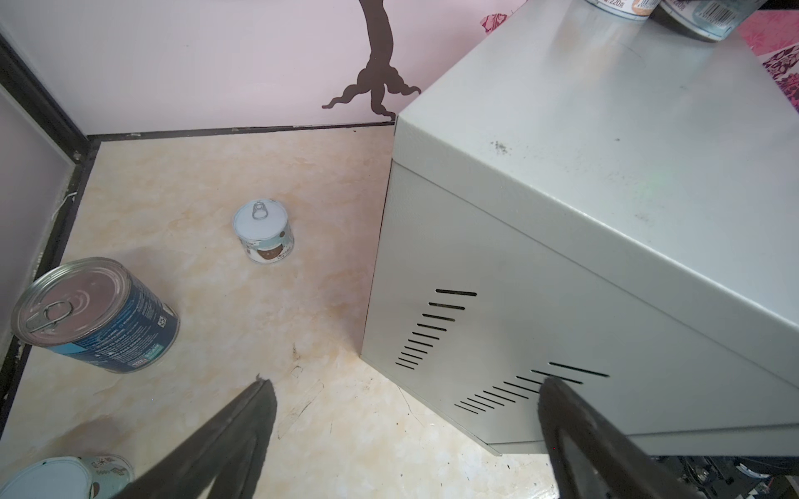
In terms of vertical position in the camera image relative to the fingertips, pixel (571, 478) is further down.
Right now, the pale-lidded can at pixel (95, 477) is 345mm from the gripper tips.
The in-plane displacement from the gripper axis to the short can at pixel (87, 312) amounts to 301mm left and 93mm down.
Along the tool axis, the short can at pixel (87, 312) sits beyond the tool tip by 152mm.
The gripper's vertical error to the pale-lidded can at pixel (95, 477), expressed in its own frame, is 201mm down.
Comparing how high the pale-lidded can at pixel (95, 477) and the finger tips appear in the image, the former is lower.
